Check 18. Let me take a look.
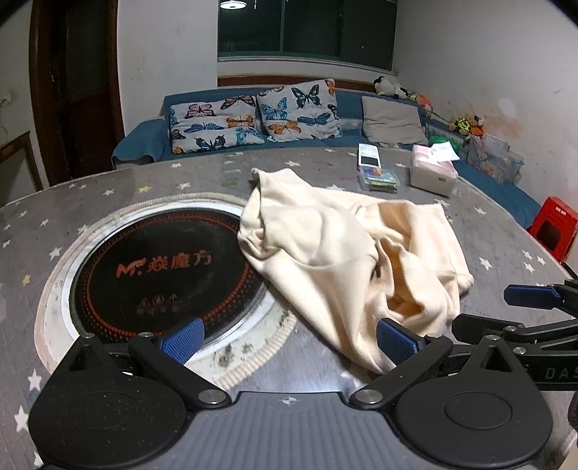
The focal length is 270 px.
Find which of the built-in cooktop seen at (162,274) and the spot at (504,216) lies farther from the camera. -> the spot at (504,216)
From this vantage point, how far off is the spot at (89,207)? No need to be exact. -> 36 centimetres
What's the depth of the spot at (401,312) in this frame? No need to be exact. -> 20 centimetres
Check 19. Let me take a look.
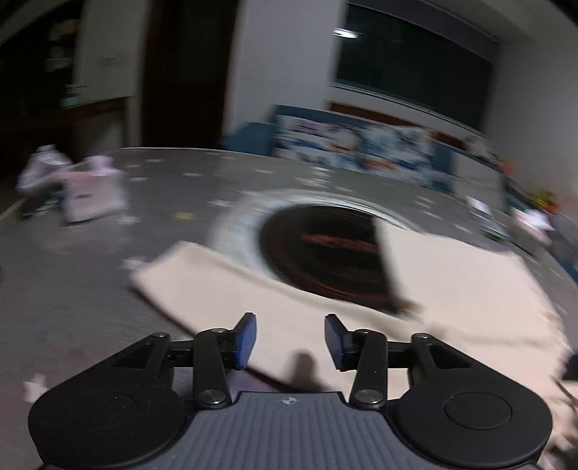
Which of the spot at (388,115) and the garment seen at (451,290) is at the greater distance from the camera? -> the spot at (388,115)
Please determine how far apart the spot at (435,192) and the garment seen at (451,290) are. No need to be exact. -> 47 centimetres
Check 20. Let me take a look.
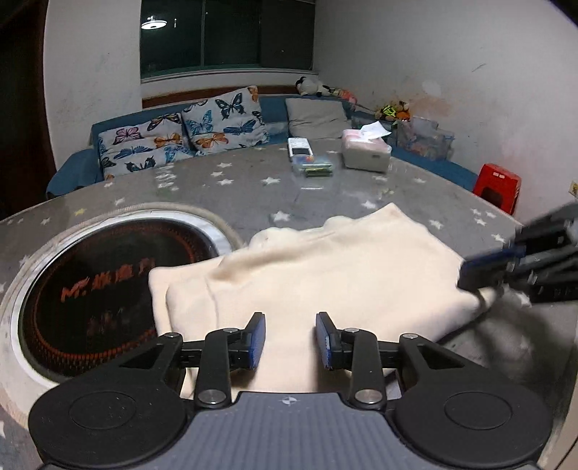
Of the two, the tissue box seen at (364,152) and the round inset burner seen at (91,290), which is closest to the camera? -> the round inset burner
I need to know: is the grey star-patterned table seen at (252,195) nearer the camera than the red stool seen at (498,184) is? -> yes
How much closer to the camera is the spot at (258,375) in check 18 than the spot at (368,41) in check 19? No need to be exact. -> 190 centimetres
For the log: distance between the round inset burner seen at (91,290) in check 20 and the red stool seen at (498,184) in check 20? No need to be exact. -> 193 centimetres
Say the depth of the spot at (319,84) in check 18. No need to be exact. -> 173 centimetres
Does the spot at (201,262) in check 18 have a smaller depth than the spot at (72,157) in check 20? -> yes
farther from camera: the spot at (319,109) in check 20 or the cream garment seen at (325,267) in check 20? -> the spot at (319,109) in check 20
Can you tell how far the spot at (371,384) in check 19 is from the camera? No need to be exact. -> 7 centimetres
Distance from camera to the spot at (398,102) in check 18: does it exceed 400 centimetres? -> no
